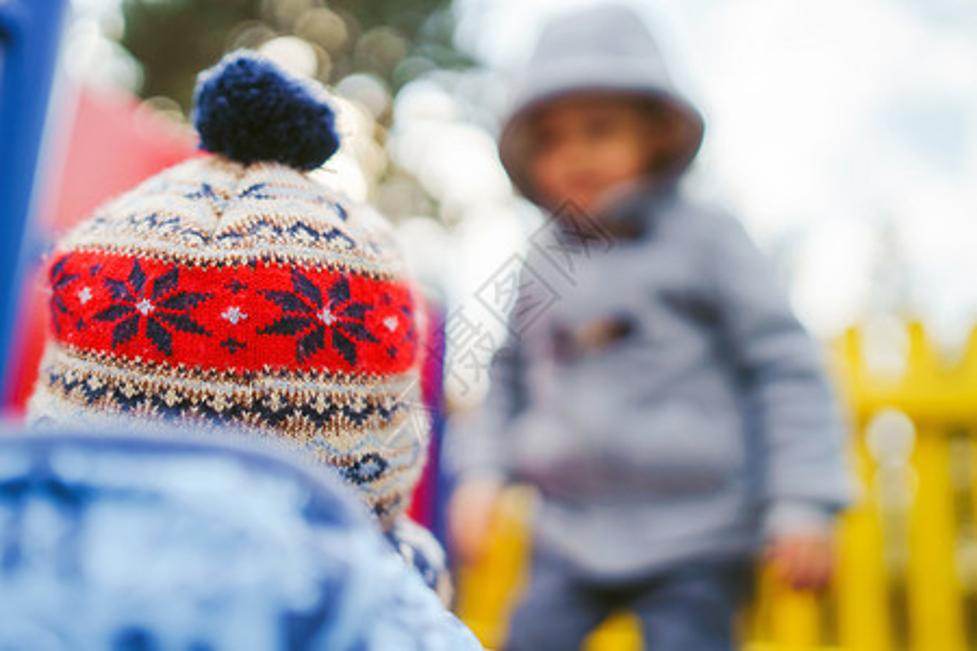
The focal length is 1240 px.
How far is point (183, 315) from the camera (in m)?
0.552
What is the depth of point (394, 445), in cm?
61.2
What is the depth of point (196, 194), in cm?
58.4
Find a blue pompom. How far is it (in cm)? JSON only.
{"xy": [261, 113], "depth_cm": 61.6}
